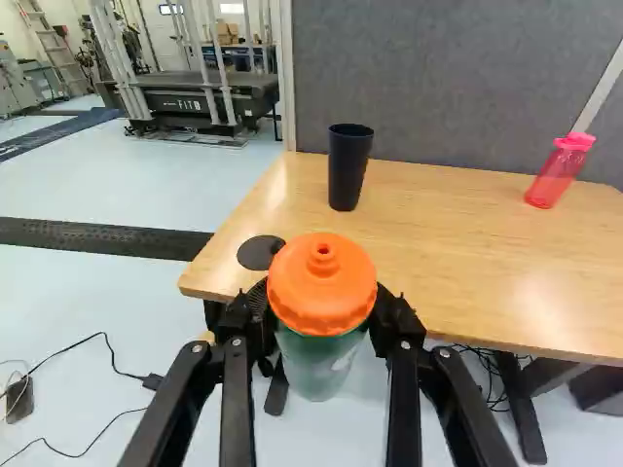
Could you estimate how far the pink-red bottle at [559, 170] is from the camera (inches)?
About 20.3 inches
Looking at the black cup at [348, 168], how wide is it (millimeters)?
About 75 millimeters
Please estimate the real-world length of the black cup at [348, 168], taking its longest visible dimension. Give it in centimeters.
About 18.1 centimeters
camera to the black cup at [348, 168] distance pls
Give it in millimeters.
About 465 millimeters
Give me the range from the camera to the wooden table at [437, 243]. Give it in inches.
About 18.4 inches
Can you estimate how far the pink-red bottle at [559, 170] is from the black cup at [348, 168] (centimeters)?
About 49.2 centimeters
